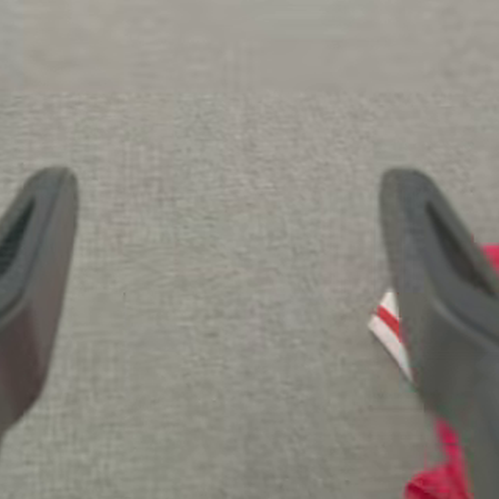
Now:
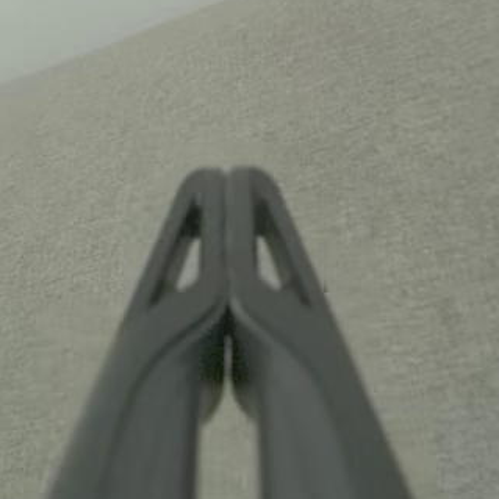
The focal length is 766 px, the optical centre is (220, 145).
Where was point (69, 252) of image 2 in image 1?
out of view
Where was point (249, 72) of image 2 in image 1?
out of view
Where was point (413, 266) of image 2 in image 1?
out of view
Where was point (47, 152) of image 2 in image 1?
out of view
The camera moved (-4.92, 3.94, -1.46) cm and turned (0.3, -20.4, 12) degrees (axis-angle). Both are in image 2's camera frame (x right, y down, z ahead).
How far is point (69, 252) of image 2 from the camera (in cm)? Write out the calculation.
In image 1: out of view, so can't triangulate
Estimated depth ≈ 32.8 cm
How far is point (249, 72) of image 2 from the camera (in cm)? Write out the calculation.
In image 1: out of view, so can't triangulate
Estimated depth ≈ 38.4 cm
